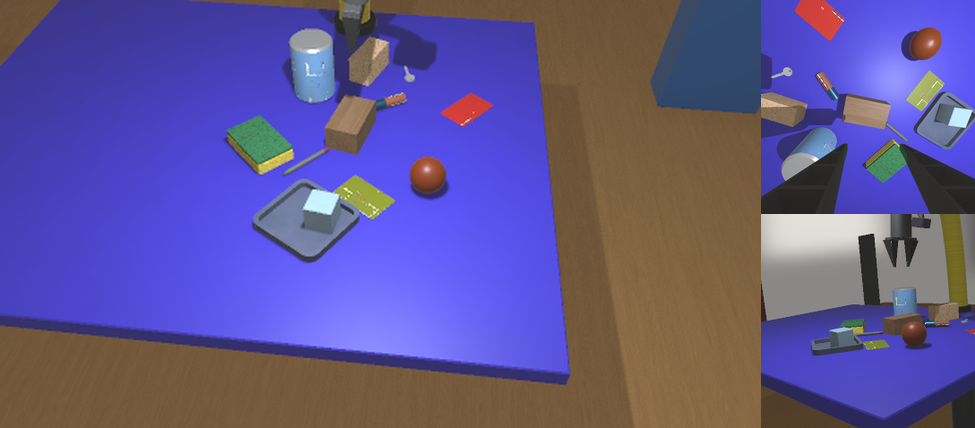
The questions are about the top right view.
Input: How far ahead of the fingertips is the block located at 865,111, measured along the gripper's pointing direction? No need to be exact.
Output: 134 millimeters
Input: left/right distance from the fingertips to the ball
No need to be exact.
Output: right by 101 millimeters
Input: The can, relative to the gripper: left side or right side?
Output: left
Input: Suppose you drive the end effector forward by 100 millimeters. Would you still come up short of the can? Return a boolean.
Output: false
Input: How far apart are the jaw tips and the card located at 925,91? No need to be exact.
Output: 233 millimeters
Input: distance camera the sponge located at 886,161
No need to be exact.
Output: 285 millimeters
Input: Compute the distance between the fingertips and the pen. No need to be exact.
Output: 201 millimeters
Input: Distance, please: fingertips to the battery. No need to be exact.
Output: 184 millimeters
